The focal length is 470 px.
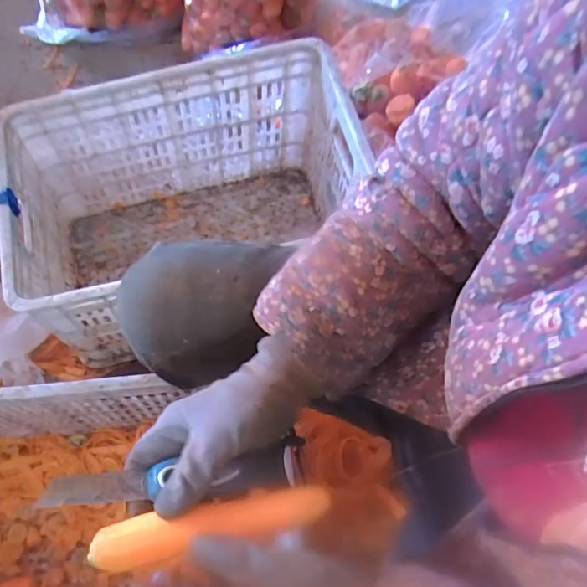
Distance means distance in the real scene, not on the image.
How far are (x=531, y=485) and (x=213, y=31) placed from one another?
1.13m

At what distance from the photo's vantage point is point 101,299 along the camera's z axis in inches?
24.02

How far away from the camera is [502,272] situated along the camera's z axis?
9.91 inches

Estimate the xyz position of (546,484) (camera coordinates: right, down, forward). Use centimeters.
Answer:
(12.7, 10.0, 25.2)

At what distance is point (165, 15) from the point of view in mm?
1290

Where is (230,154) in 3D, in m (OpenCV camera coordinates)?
(-0.135, -0.272, 0.982)

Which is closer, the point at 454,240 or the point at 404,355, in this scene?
the point at 454,240

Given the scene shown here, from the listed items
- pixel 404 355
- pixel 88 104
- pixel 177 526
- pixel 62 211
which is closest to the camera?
pixel 177 526

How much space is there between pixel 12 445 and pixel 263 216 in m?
0.64

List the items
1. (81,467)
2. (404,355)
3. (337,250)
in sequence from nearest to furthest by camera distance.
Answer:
(337,250) → (404,355) → (81,467)

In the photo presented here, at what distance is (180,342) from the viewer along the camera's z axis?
394 mm

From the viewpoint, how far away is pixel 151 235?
953mm

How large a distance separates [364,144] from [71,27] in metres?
1.09

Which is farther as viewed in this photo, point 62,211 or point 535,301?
point 62,211

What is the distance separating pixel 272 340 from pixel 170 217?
0.72 m

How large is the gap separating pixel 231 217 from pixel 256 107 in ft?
0.68

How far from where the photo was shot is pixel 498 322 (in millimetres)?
263

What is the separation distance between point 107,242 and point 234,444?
76.9cm

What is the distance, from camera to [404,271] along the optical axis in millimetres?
336

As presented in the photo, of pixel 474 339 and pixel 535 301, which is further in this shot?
pixel 474 339

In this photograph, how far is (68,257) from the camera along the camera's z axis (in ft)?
2.96

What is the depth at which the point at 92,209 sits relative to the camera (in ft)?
3.24

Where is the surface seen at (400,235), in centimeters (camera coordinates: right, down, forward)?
(6.8, -3.5, 33.6)
